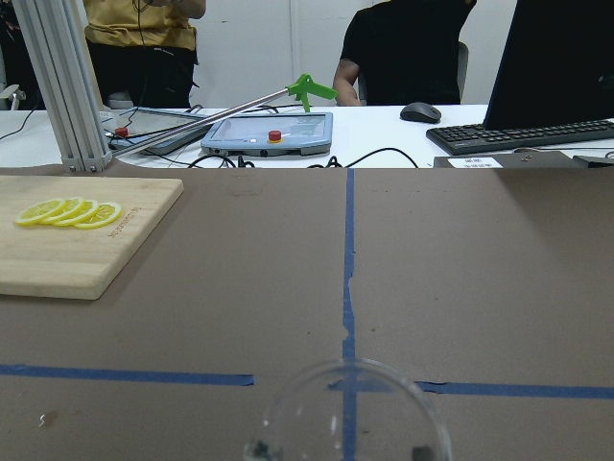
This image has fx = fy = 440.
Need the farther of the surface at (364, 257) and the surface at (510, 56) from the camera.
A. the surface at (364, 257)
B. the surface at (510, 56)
B
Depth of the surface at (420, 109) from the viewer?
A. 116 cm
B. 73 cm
A
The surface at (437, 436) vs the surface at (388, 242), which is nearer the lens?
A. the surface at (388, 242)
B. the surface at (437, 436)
B
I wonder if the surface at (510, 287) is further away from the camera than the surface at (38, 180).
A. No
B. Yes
A
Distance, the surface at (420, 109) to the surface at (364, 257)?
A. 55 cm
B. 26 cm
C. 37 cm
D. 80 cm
D
